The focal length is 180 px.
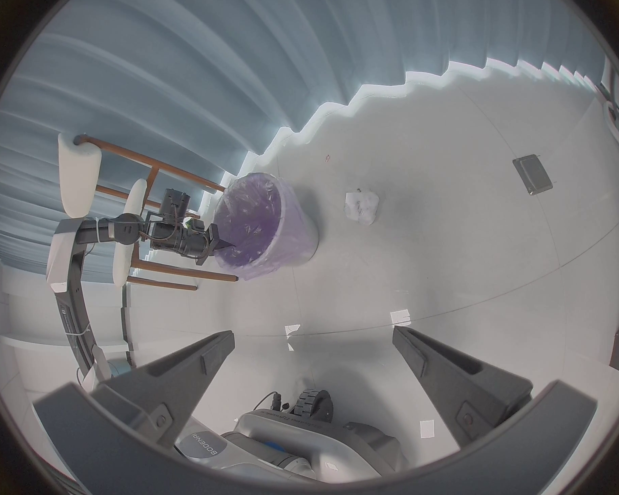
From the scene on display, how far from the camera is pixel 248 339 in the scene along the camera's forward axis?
0.640m

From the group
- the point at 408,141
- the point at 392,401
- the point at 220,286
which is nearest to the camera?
the point at 392,401

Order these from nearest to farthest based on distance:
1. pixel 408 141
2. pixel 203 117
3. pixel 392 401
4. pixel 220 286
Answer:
pixel 392 401
pixel 408 141
pixel 203 117
pixel 220 286

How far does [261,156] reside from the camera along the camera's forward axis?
0.790 m

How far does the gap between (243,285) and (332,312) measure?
1.307ft

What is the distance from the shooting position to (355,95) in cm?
57.9

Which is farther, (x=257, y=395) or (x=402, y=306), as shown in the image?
(x=257, y=395)

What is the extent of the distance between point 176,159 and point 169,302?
1055 millimetres

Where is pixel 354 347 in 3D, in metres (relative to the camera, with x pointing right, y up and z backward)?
(0.124, -0.283, -0.443)

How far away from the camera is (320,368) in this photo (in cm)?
47.6

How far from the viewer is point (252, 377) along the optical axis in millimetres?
599

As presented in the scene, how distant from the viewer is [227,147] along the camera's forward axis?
70.1 cm

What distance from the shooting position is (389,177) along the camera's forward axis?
471 mm

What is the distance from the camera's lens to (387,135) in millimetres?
491

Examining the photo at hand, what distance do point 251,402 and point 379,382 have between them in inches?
22.35

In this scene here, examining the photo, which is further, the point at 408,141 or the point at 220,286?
the point at 220,286

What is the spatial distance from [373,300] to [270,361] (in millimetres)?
445

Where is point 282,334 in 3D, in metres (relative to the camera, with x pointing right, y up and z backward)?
(-0.093, -0.301, -0.564)

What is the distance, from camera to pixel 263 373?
57.5 cm

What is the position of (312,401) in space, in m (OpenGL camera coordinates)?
(0.005, -0.410, -0.371)

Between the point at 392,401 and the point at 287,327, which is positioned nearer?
the point at 392,401

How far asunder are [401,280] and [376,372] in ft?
0.874

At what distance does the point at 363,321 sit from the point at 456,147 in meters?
0.588
